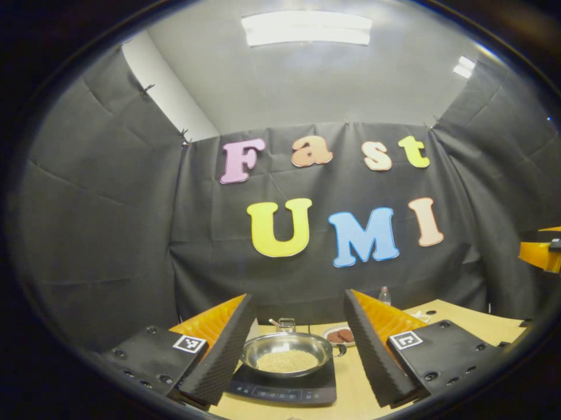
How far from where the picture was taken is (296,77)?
1.930 metres

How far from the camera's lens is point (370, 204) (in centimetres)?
97.1

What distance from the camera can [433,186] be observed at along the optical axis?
93.8cm

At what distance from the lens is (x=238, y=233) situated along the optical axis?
3.273ft

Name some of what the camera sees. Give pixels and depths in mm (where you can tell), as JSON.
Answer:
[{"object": "black induction cooktop", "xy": [286, 389]}, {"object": "steel pot", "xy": [287, 353], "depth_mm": 476}]

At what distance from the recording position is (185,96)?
1.931m

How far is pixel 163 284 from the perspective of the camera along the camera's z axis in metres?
0.805

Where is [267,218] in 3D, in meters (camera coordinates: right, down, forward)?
(-0.068, 0.052, 1.008)

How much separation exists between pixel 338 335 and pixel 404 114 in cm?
321.7

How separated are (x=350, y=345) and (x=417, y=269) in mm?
612

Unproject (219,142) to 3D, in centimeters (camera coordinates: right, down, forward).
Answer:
(-48.1, -59.3, 131.2)

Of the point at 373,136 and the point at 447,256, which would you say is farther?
the point at 373,136

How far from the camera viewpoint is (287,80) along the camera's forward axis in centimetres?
198.9

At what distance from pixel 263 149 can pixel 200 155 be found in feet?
1.622

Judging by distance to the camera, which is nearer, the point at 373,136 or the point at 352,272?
the point at 352,272

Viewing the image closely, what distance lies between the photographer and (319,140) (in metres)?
1.209

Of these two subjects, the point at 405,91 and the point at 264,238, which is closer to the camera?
the point at 264,238

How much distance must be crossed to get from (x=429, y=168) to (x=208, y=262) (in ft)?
5.312
